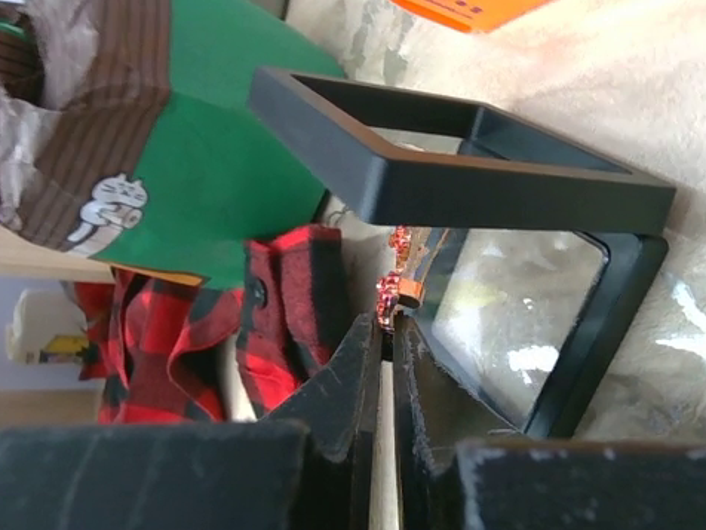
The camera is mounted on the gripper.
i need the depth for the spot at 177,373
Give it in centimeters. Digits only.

35.7

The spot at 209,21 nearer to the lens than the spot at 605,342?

no

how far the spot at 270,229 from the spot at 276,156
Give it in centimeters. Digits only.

3.5

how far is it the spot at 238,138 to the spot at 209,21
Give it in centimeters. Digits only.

4.8

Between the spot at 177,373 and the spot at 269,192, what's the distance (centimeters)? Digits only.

16.2

